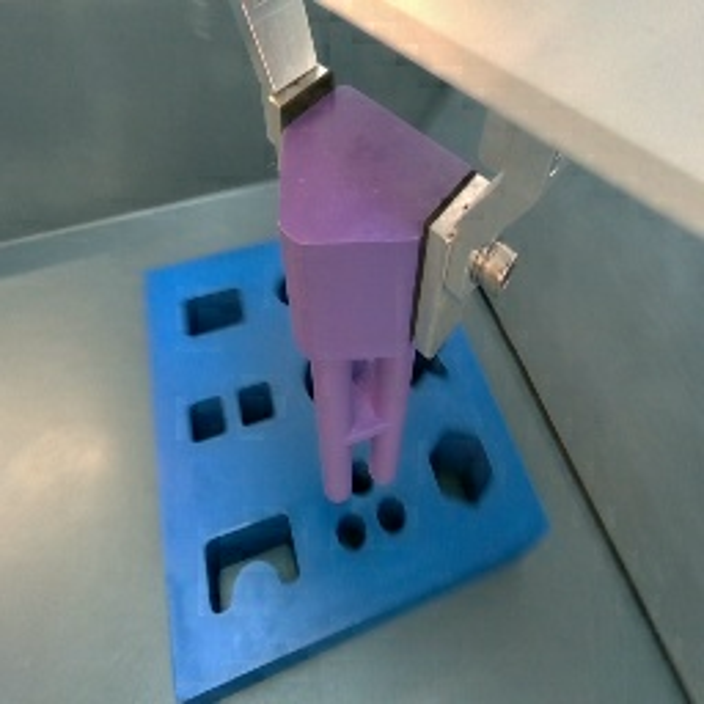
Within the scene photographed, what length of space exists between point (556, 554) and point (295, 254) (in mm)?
287

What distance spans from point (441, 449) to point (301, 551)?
11.3 cm

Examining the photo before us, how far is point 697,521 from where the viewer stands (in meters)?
0.27

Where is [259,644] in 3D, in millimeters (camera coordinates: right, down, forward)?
(-44, 115, 224)

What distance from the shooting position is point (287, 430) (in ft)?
0.92

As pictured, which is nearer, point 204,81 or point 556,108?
point 556,108

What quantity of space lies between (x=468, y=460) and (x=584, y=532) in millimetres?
101

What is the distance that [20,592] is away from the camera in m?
0.27

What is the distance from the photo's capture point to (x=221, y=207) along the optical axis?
43.6 centimetres

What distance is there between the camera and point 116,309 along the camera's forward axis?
1.216 ft

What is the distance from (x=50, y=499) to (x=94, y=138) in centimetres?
23.3

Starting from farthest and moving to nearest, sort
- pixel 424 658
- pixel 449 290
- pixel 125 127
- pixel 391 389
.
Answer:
pixel 125 127 → pixel 424 658 → pixel 391 389 → pixel 449 290

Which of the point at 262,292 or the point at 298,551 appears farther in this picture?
the point at 262,292

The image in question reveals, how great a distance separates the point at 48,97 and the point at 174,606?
32.2 cm

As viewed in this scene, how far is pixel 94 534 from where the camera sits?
0.29 m

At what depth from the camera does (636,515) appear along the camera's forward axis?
29.8 centimetres

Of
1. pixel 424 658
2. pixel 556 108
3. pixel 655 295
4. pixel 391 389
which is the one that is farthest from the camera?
pixel 655 295

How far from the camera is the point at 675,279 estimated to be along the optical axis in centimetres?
29.3

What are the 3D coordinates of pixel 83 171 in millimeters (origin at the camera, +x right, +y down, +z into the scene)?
(-237, -123, 387)

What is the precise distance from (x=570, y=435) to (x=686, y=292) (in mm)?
107

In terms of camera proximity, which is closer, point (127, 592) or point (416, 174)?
point (416, 174)

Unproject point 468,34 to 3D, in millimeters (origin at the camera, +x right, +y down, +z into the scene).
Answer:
(21, -40, 72)

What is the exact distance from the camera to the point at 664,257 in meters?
0.30
